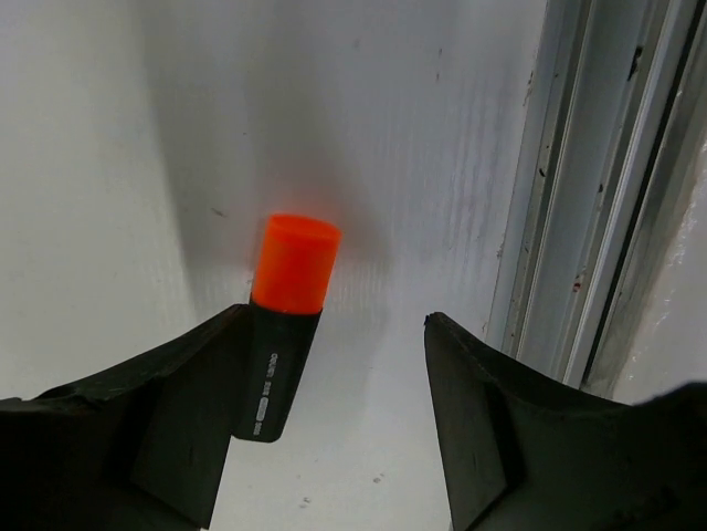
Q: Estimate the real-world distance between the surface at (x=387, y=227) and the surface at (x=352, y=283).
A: around 1.1 inches
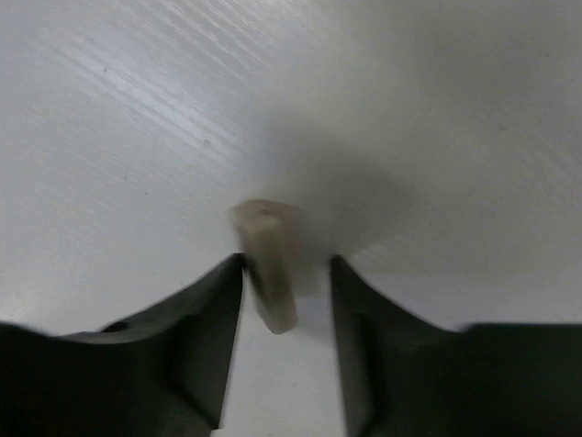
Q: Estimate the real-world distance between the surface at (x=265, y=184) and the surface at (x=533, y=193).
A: around 3.7 inches
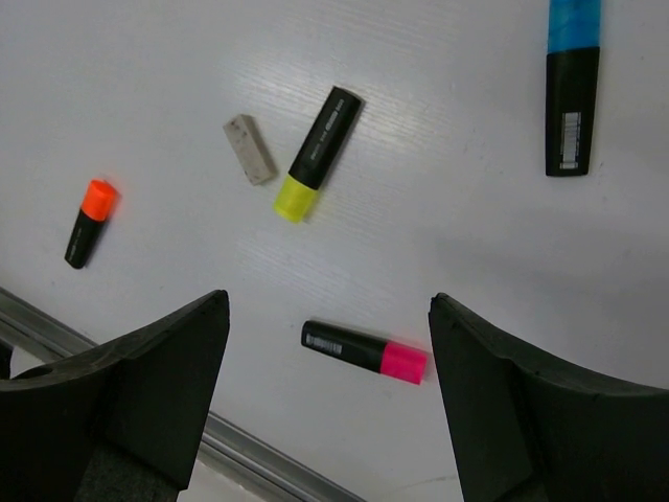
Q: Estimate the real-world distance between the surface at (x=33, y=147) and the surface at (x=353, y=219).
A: around 14.1 inches
